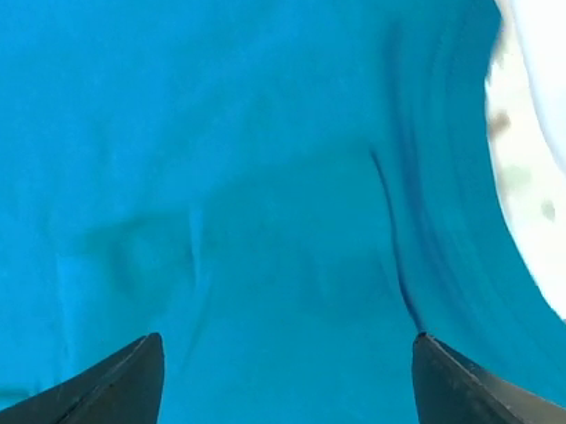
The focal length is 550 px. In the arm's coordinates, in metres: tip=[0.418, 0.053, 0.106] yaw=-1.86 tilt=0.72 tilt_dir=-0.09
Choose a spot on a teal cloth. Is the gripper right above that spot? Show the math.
Teal cloth: pixel (214, 147)
Where the gripper would land: (326, 288)
Error right in the image ≈ -0.048 m
Error up in the image ≈ 0.061 m
Image right, in the arm's axes = (cos(yaw), sin(yaw)) = (cos(-1.86), sin(-1.86)) = (-0.285, -0.958)
Image up, in the arm's axes = (-sin(yaw), cos(yaw)) = (0.958, -0.285)
Move = error right · image right + error up · image up = -0.048 · (-0.285, -0.958) + 0.061 · (0.958, -0.285) = (0.072, 0.029) m
Target = tip + move = (0.418, 0.053) + (0.072, 0.029) = (0.490, 0.082) m
Distance to move = √(0.072² + 0.029²) = 0.078 m
Lined up (within 0.02 m)? 0.078 ≥ 0.02, so no
